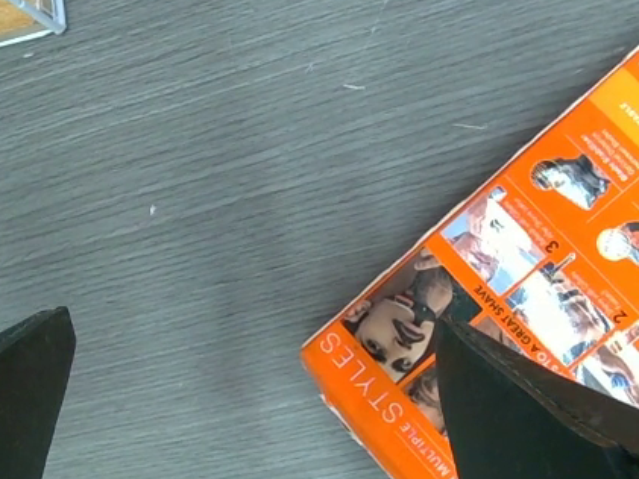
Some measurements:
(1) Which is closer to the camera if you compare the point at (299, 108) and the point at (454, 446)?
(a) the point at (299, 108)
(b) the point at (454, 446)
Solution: (b) the point at (454, 446)
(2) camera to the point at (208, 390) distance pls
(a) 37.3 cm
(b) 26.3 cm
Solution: (b) 26.3 cm
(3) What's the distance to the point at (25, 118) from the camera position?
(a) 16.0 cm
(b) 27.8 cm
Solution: (b) 27.8 cm
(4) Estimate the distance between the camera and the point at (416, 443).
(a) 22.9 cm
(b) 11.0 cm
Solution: (a) 22.9 cm
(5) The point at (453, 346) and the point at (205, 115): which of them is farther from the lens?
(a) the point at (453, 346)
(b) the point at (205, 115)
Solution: (b) the point at (205, 115)
